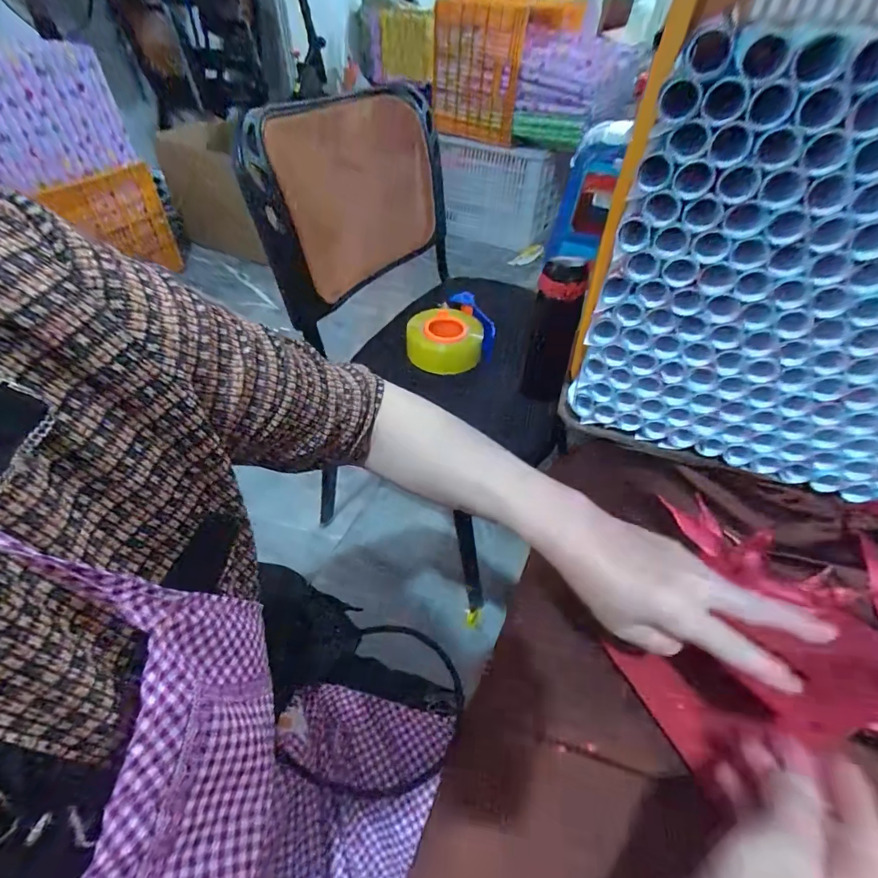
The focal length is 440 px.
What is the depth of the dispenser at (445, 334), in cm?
76.9
